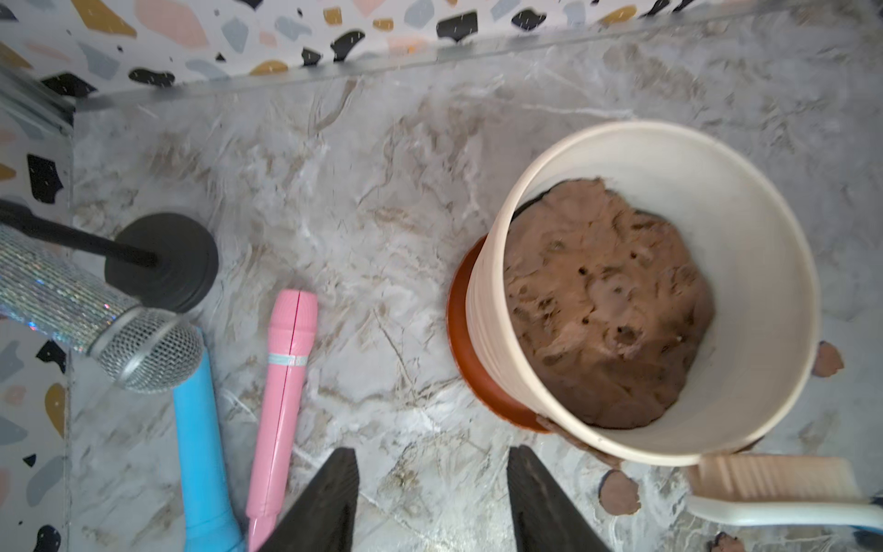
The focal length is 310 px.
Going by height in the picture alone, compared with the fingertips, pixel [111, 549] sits lower.
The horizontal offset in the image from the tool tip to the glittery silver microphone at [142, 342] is 18 centimeters to the left.
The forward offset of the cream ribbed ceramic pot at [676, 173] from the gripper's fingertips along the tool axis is 18 centimeters.
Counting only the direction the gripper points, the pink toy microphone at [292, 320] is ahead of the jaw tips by 19 centimeters.
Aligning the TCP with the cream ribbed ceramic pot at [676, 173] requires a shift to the right.
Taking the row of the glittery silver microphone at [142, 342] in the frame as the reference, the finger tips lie below it.
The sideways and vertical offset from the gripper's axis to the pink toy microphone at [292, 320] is 14 centimeters to the left and 8 centimeters down.
